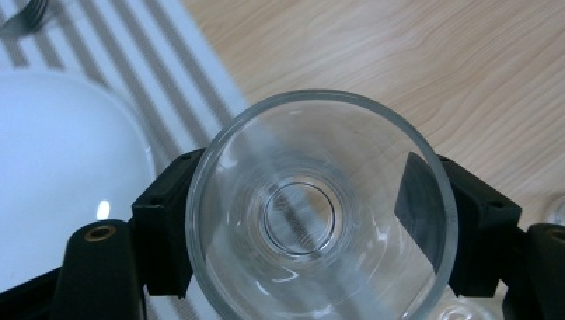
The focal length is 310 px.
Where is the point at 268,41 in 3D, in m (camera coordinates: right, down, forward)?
(-0.011, -0.093, 0.239)

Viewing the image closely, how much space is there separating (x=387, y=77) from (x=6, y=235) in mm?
298

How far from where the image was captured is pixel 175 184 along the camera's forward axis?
7.9 cm

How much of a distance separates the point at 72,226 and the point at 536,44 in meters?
0.369

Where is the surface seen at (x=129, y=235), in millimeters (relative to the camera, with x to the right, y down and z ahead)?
(-34, 17, 67)

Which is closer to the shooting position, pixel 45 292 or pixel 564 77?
pixel 45 292

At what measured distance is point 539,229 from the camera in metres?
0.067

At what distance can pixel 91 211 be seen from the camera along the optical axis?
21.3 centimetres

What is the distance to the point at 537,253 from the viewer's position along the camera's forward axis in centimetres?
6.1

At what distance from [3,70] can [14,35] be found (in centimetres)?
4.4

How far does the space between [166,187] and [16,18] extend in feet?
0.944

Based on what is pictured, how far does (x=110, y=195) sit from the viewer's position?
0.213 metres

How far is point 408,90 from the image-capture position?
228 mm

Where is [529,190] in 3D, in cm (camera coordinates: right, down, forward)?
(17.2, 2.1, 21.1)

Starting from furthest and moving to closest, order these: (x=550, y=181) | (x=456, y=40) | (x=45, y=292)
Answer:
(x=456, y=40) > (x=550, y=181) > (x=45, y=292)

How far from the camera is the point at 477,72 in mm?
229

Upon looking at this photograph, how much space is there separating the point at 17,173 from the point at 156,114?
0.354ft

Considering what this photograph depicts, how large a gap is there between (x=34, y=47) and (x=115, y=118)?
0.111 meters

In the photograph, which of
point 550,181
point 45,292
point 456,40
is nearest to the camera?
point 45,292

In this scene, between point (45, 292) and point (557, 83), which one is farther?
point (557, 83)

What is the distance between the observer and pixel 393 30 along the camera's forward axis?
0.782 feet

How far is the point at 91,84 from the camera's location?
0.711 feet
